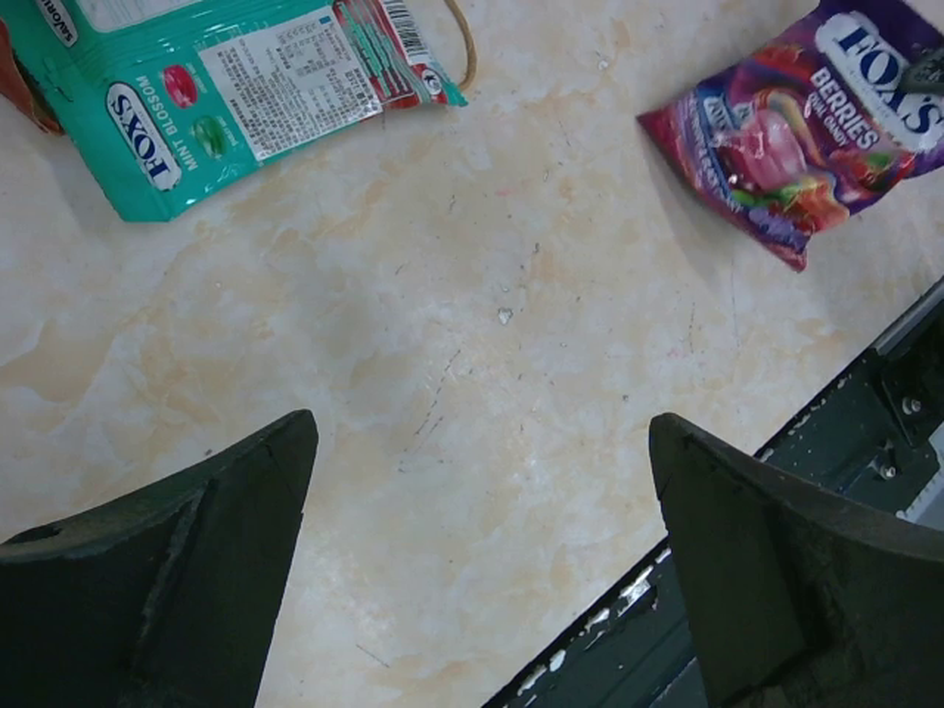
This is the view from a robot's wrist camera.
To crop the teal snack packet @ column 223, row 89 out of the photo while keeping the black base rail @ column 841, row 472, which edge should you trim from: bottom or top?
top
A crop window starts centred on the image; to move it farther from the black base rail @ column 841, row 472, should it slide left or right?
left
Towing the black base rail @ column 841, row 472 and the teal snack packet @ column 223, row 89 away from the lens together, is the teal snack packet @ column 223, row 89 the trailing one?
yes
If a strip of tape covers one side edge of the picture far enough to hide the teal snack packet @ column 223, row 89 but not the black base rail @ column 841, row 472, which edge is it on: right or left?
left
Which half of a mirrored copy of this photo contains the teal snack packet @ column 223, row 89, left or right?
right
